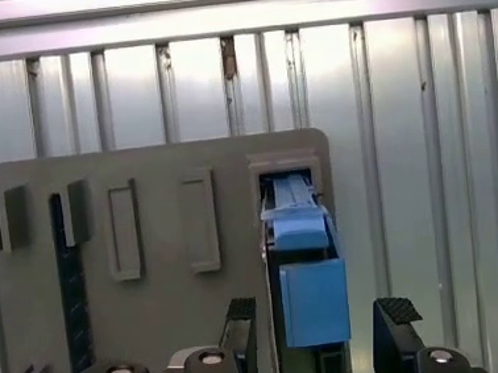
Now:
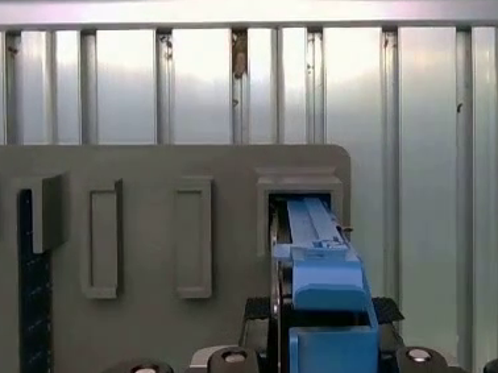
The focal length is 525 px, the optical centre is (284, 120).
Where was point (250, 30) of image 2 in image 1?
[236, 37]
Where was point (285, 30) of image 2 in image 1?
[266, 34]
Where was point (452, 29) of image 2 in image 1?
[410, 19]
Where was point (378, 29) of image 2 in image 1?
[346, 25]
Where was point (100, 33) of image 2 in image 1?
[108, 52]
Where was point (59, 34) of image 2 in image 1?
[72, 56]
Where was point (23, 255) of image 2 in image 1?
[58, 249]
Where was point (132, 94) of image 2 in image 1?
[140, 102]
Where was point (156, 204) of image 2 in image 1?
[169, 194]
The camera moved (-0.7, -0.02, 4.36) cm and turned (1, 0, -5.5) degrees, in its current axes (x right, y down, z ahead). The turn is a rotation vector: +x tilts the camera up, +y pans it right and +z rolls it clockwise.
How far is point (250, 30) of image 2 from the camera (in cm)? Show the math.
In image 1: (236, 37)
Lens distortion: small
Corrected for the turn = (236, 37) rotated by (-1, 0, 5.5) degrees = (244, 42)
Disparity in y = 42 - 30 = 12 px
Pixels from centre = 42 - 120 = -78 px
Depth = (focal length * move down - pixels from centre * move ahead) / disparity = (525 * (-0.02) - (-78) * 4.36) / 12 = (-10.5 - (-340.08)) / 12 = 329.58 / 12 = 27.5 cm
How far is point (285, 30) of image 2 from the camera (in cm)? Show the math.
In image 1: (266, 34)
Lens distortion: small
Corrected for the turn = (266, 34) rotated by (-1, 0, 5.5) degrees = (274, 42)
Disparity in y = 42 - 30 = 12 px
Pixels from centre = 42 - 120 = -78 px
Depth = (focal length * move down - pixels from centre * move ahead) / disparity = (525 * (-0.02) - (-78) * 4.36) / 12 = (-10.5 - (-340.08)) / 12 = 329.58 / 12 = 27.5 cm
